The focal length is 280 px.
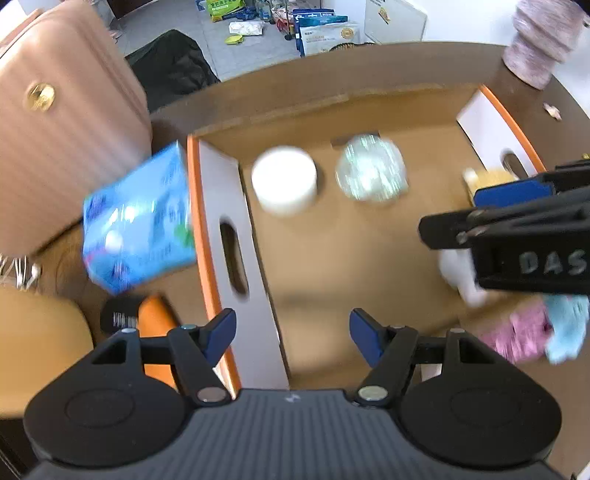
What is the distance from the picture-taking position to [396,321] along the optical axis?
22.2cm

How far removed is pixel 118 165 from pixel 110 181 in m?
0.03

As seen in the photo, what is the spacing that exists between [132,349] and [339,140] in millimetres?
272

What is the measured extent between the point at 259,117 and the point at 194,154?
6.7 centimetres

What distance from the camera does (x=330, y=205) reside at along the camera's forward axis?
0.855 feet

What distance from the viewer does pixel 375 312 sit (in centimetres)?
22.7

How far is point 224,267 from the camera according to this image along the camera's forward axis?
19.3 centimetres

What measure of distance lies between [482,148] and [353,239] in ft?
0.66

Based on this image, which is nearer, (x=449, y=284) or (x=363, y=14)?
(x=449, y=284)

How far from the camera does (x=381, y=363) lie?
0.244 feet

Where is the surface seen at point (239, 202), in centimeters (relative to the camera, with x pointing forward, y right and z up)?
(25.2, -5.1, 4.1)

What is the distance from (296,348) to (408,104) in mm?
262

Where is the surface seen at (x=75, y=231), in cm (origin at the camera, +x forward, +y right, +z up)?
(28.2, -29.2, 2.0)

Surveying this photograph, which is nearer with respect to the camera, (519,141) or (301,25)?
(519,141)

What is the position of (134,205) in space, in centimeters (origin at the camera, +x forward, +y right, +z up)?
(20.7, -13.8, 3.5)

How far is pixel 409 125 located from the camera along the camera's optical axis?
27.6cm

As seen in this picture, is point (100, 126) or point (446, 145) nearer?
point (100, 126)

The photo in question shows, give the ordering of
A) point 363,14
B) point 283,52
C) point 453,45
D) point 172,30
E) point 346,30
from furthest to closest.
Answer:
point 283,52 > point 346,30 > point 363,14 > point 172,30 > point 453,45

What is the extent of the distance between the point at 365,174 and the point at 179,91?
0.85 metres

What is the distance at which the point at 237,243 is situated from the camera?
228 millimetres

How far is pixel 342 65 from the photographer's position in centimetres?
33.1

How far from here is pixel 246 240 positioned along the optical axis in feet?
0.78

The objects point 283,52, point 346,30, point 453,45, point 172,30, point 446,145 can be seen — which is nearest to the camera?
point 446,145
